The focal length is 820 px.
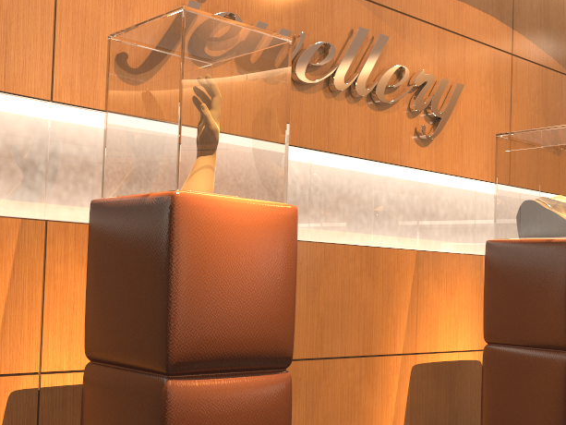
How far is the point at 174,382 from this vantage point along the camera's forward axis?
2.12 meters

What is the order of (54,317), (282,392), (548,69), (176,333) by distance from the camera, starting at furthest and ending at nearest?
(548,69) > (54,317) > (282,392) > (176,333)

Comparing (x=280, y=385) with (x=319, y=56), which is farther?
(x=319, y=56)

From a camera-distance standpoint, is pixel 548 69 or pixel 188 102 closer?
pixel 188 102

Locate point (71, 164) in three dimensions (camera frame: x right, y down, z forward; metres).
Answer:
(-0.73, -0.16, 2.83)

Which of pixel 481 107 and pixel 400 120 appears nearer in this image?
pixel 400 120

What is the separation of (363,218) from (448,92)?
93 centimetres

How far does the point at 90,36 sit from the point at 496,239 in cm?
207

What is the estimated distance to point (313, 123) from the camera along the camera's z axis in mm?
3625

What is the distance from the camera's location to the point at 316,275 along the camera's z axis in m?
3.60

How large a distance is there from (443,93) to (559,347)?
145cm

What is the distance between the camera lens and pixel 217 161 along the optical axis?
2.28m

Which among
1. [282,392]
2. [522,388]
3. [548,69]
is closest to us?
[282,392]

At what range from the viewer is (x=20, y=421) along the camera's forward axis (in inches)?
105

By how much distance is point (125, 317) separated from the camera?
2.26m

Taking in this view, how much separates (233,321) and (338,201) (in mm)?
1575

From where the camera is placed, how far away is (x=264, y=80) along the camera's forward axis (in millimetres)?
2408

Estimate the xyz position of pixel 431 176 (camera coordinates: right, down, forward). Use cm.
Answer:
(75, -18, 419)

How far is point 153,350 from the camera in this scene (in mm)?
2149

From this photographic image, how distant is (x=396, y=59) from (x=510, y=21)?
41.6 inches

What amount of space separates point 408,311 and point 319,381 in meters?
0.68

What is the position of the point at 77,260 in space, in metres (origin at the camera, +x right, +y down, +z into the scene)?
(-0.71, 0.17, 2.82)

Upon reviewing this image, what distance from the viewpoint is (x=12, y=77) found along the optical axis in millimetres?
2697
